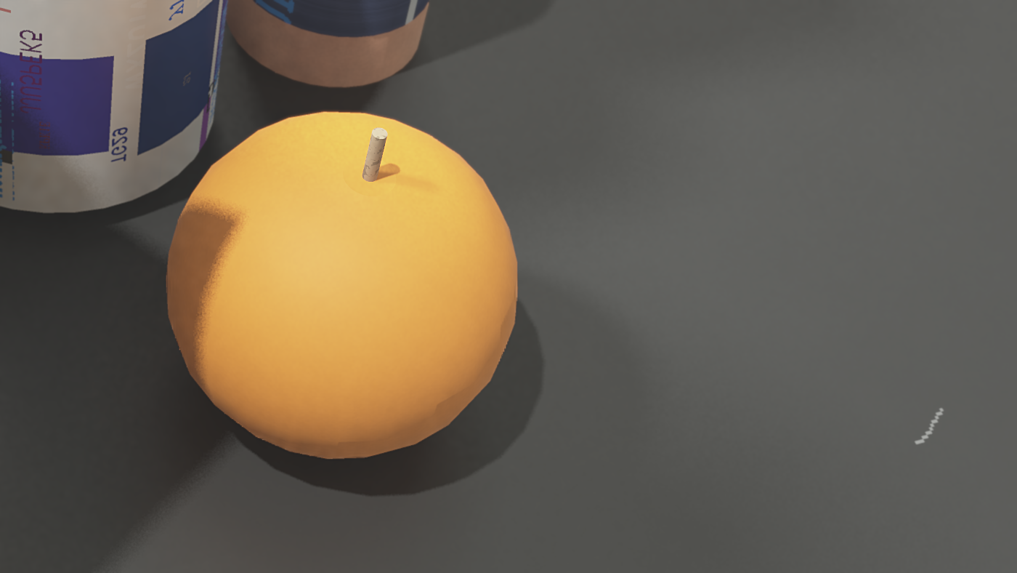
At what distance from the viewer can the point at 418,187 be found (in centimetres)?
26.5

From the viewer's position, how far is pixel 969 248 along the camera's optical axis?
0.370m

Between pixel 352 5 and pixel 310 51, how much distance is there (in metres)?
0.016

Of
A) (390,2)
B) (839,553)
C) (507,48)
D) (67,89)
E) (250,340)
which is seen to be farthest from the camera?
(507,48)

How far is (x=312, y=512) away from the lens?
28.7 cm

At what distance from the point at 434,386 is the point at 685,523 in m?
0.066

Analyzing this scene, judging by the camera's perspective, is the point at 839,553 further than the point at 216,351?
Yes

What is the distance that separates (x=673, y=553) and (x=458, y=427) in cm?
4.7

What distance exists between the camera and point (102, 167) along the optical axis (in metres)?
0.303

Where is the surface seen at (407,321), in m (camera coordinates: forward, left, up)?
(0.258, 0.016, -0.006)

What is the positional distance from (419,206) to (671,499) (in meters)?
0.083

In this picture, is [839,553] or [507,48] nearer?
[839,553]

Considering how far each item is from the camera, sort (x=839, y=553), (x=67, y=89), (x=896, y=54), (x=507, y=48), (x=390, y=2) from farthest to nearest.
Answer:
1. (x=896, y=54)
2. (x=507, y=48)
3. (x=390, y=2)
4. (x=839, y=553)
5. (x=67, y=89)

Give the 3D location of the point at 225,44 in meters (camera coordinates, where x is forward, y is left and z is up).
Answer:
(0.357, 0.063, 0.054)

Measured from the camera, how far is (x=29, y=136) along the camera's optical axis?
0.958 ft

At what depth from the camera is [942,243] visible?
1.210ft

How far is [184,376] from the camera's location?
29.9 cm

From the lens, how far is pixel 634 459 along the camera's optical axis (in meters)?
0.310

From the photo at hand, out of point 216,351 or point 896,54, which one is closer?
point 216,351

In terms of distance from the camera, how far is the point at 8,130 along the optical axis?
291mm

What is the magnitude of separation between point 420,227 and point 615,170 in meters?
0.107

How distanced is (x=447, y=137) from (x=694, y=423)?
0.086 m

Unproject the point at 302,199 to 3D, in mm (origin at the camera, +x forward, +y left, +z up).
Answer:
(259, 33, 14)
